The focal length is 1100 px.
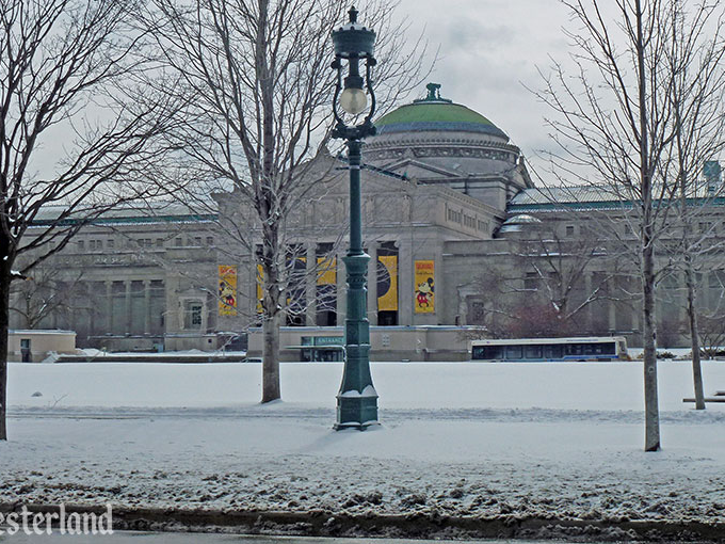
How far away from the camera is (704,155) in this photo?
58.4ft

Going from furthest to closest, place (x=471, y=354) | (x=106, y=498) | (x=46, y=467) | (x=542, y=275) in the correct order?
(x=542, y=275) → (x=471, y=354) → (x=46, y=467) → (x=106, y=498)

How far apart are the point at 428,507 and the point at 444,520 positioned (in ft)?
1.32

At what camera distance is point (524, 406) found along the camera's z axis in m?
23.6

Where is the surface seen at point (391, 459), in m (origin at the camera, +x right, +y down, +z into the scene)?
(0.36, 2.28, 13.40)

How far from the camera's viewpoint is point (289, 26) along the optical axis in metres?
23.5

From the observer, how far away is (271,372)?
81.4 feet

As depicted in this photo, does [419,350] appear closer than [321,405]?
No

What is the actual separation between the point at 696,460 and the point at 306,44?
13614 millimetres

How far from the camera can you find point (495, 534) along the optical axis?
9.42 meters

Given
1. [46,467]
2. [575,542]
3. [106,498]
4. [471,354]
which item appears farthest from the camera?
[471,354]

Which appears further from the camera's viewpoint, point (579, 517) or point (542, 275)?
point (542, 275)

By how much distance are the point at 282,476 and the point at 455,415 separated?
986cm

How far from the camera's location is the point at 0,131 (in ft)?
53.1

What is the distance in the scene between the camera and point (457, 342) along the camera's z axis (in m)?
75.1

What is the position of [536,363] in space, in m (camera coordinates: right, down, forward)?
(7.98, 4.18, 50.35)

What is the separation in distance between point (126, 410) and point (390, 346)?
5226cm

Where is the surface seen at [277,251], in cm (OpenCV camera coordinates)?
(-183, -45, 2384)

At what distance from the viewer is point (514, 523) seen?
944cm

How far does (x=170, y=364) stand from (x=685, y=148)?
4220cm

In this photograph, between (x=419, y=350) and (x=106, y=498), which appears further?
(x=419, y=350)

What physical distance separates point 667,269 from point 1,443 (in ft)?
36.8

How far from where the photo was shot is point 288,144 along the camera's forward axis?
24.0m
